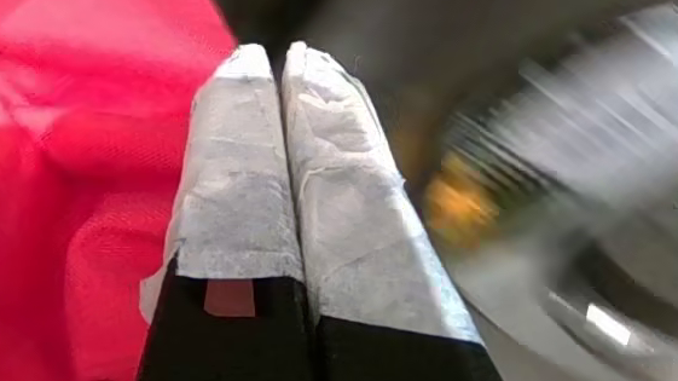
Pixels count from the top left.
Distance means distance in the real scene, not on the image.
d(point (x=410, y=154), point (x=303, y=11)): 8.9 cm
farther item, point (x=488, y=313) vs point (x=410, y=154): Point (x=488, y=313)
Euclidean distance point (x=488, y=313) to point (x=329, y=36): 25.0 cm
point (x=303, y=11) depth: 38.0 cm
